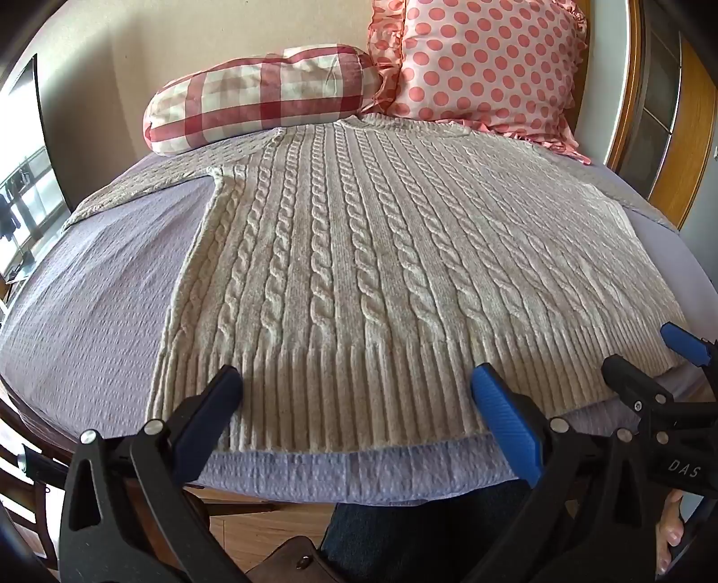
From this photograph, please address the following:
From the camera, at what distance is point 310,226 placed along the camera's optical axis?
187mm

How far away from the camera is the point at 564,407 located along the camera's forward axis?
0.316 feet

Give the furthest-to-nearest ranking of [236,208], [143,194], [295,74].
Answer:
1. [295,74]
2. [143,194]
3. [236,208]

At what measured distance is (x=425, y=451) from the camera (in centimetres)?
9.5

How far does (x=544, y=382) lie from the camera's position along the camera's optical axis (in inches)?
4.18

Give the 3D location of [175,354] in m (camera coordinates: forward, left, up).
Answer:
(0.115, 0.090, -0.030)

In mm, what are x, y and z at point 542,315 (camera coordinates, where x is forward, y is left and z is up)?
(131, -107, -12)

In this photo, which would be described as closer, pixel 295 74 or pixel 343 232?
pixel 343 232

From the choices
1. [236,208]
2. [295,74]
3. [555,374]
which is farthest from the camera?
[295,74]

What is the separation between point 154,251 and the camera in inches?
7.26

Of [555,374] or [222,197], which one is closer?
[555,374]

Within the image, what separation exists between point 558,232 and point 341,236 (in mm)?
191

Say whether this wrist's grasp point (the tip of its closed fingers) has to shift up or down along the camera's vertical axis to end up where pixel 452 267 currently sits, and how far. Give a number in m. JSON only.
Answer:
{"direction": "up", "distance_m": 0.051}

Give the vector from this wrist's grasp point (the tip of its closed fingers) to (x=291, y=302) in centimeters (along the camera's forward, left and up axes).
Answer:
(0.9, 3.3, 3.1)

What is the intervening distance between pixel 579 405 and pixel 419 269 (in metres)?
0.118

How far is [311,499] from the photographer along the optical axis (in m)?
0.084

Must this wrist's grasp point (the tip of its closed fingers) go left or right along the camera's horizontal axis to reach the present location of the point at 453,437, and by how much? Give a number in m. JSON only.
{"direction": "right", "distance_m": 0.039}

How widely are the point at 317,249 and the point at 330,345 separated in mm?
70

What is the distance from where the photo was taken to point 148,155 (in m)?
0.426

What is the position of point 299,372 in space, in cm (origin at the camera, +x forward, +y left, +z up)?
(11.3, 2.4, -3.3)

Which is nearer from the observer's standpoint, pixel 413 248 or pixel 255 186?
pixel 413 248

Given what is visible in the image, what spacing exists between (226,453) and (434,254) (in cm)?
15.6

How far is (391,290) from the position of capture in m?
0.146

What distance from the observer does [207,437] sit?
0.243 ft

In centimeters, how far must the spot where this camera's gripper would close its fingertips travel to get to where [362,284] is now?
4.4

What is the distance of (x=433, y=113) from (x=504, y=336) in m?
0.457

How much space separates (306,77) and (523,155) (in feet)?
1.205
